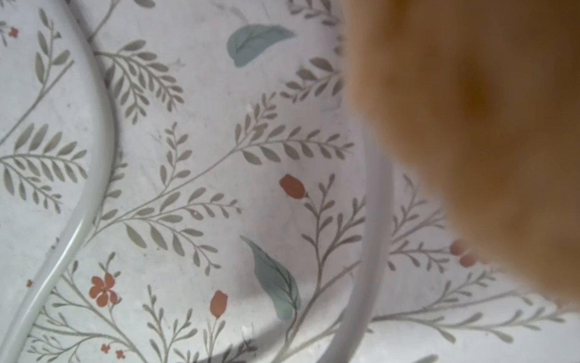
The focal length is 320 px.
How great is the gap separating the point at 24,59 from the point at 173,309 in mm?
108

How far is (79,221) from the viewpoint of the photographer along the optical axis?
121mm

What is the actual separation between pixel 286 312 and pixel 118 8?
0.401 ft

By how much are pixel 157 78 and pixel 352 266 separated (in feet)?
0.316

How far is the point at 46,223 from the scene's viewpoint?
0.401ft

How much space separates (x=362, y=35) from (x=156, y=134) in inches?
3.15

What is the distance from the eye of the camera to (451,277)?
0.362ft

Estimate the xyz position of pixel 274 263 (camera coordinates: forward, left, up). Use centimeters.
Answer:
(11.5, 0.6, -2.9)

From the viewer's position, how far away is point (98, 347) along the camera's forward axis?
12.2 centimetres

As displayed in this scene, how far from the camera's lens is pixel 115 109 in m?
0.119

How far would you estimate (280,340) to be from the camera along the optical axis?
116mm

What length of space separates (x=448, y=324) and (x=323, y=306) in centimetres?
4.4

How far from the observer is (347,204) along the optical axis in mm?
113

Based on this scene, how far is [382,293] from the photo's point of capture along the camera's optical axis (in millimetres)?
112

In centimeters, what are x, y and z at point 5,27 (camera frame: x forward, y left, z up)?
(12.2, 11.1, 5.5)

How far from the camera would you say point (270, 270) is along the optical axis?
115 mm

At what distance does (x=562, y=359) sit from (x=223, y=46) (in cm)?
15.5

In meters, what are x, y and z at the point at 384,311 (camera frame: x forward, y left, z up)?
(0.112, -0.034, -0.044)
